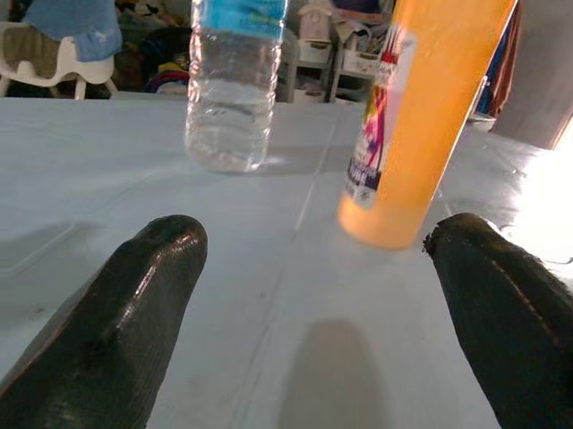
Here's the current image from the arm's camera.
1. From this vantage point, how far off is the orange bottle at (421, 125)? (Unit: inches) Just the number.
7.5
2. how far away is the spot at pixel (31, 222) from the camera in this shot
(Unit: inches) Just the number.
7.2
3. Answer this for the image: the spot at pixel (404, 120) closer to the camera than the spot at pixel (117, 273)? Return a boolean.
false
4. Let me know the depth of the spot at pixel (406, 147). (Unit: inches) Just the number.
7.8
5. Depth to the spot at pixel (301, 164), please. (Unit: inches) Just the number.
12.5
